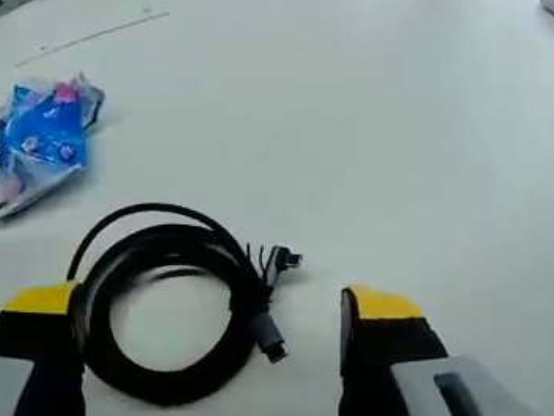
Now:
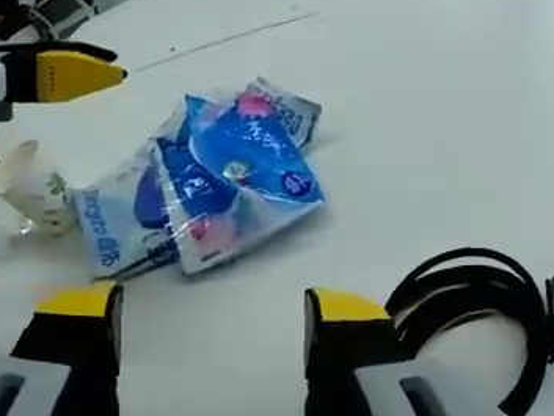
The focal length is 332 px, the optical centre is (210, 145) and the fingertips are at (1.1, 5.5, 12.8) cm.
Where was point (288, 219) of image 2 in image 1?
[56, 179]
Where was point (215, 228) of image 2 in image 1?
[7, 183]
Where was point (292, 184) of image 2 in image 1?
[64, 153]
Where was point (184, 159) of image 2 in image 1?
[4, 135]
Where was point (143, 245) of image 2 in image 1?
out of view
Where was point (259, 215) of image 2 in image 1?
[33, 176]
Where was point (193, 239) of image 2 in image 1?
out of view
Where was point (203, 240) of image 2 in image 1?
out of view
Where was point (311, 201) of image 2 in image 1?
[72, 165]
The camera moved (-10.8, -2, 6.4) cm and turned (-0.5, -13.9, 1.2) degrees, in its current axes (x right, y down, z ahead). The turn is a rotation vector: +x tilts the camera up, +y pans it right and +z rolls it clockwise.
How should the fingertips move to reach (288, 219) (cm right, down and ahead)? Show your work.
Match in image 1: (56, 179)
Lens distortion: too large to triangulate
Depth by eye ≈ 19.7 cm
Right of the camera ≈ 4.8 cm
Down from the camera ≈ 4.6 cm
Offset = (right, down, depth) - fingertips = (4.8, 4.6, 19.7) - (1.1, 5.5, 12.8) = (3.7, -0.9, 6.9) cm
Would the fingertips close on that exact spot? no
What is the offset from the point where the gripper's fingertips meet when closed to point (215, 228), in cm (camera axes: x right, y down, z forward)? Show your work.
Match in image 1: (7, 183)
Lens distortion: too large to triangulate
Depth by eye ≈ 20.1 cm
Right of the camera ≈ 0.3 cm
Down from the camera ≈ 5.2 cm
Offset = (right, down, depth) - fingertips = (0.3, 5.2, 20.1) - (1.1, 5.5, 12.8) = (-0.8, -0.3, 7.3) cm
Would the fingertips close on that exact spot? no
